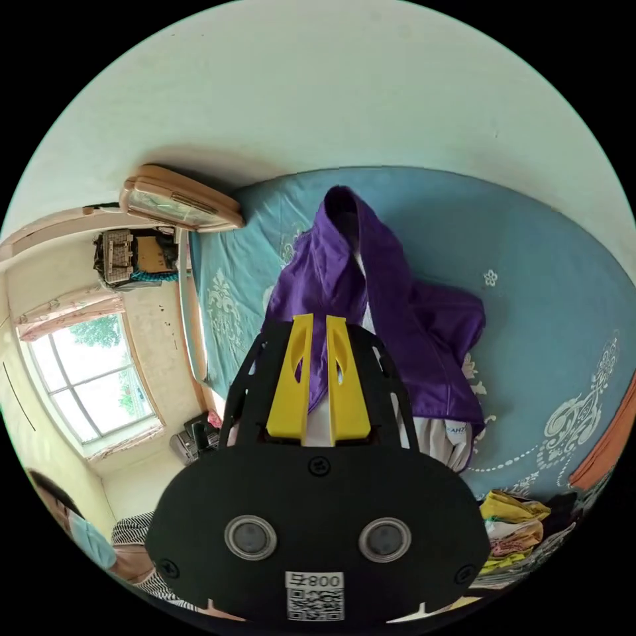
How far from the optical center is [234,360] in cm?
63.2

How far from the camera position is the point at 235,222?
0.39m

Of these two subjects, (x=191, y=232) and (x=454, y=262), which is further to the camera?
(x=191, y=232)

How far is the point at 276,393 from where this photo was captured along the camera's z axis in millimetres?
72

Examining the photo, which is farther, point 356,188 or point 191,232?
point 191,232

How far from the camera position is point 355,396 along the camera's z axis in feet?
0.24

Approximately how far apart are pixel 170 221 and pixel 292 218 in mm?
450

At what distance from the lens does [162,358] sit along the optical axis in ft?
6.18

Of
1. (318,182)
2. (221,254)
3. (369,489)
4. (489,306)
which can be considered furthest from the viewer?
(221,254)

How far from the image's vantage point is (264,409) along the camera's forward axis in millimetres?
66

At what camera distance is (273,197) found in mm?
350

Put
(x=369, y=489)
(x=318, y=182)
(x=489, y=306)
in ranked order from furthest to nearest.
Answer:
1. (x=318, y=182)
2. (x=489, y=306)
3. (x=369, y=489)

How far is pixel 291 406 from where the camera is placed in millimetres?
68

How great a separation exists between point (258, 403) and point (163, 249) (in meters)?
1.85

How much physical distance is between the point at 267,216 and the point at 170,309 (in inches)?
90.06

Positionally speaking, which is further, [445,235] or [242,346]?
[242,346]

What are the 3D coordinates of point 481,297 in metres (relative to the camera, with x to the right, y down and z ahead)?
(0.226, -0.038, 0.204)

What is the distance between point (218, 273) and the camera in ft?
1.80

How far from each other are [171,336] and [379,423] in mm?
2726

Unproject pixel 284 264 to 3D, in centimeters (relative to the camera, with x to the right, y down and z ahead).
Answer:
(-8.0, -12.9, 38.5)

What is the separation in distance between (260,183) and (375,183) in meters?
0.28

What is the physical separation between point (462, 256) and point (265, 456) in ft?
0.98

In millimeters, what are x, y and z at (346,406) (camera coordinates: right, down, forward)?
(10, 32, 69)
